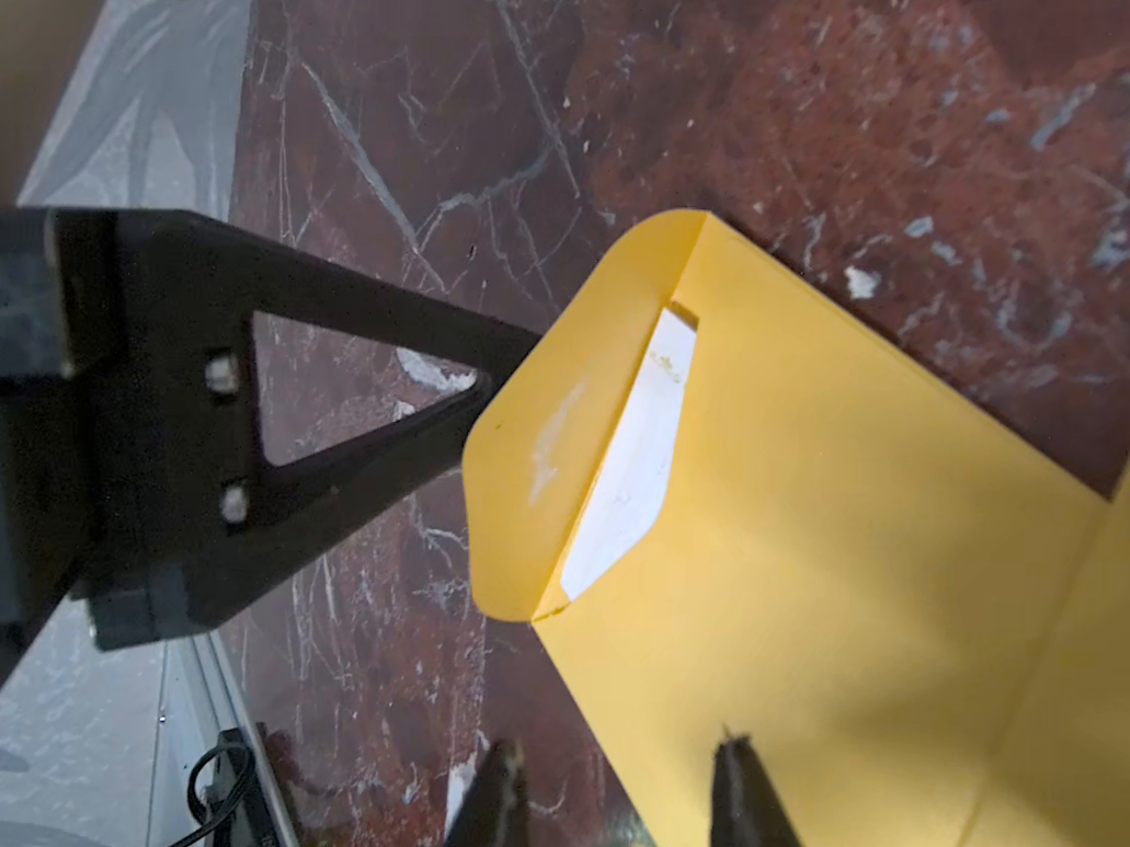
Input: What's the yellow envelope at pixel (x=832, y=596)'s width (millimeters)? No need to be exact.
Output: 104 millimeters
